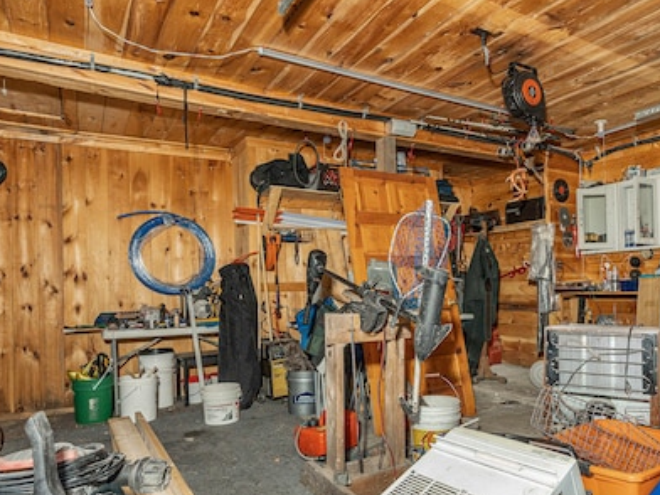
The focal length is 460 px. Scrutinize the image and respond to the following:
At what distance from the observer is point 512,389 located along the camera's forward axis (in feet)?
14.5

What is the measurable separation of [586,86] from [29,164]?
4860mm

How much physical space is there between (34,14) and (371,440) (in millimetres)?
3004

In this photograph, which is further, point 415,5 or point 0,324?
point 0,324

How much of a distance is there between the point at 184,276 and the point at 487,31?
3.74 meters

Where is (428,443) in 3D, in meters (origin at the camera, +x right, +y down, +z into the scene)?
(0.49, 0.97, 2.16)

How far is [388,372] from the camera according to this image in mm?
2356

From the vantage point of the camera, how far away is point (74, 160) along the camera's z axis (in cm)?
487

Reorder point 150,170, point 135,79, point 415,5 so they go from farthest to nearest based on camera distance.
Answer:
point 150,170 > point 135,79 > point 415,5

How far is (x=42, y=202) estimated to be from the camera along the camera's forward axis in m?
4.73

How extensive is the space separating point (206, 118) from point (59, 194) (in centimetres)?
163

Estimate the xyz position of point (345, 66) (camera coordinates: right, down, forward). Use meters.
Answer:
(0.14, -1.19, 3.20)

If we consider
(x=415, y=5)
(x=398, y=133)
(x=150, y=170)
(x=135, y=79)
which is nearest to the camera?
(x=415, y=5)

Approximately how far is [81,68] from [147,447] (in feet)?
7.35

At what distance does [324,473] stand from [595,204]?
13.0 feet

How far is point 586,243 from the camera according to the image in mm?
4573

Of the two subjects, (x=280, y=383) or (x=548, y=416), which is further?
(x=280, y=383)

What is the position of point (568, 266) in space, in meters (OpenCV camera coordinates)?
(2.71, 0.22, 4.88)

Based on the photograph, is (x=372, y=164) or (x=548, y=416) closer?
(x=548, y=416)

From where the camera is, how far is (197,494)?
8.42 ft

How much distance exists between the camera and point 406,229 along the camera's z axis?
2.23 meters

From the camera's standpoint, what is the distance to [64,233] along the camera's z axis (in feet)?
15.7

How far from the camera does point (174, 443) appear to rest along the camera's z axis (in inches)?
134
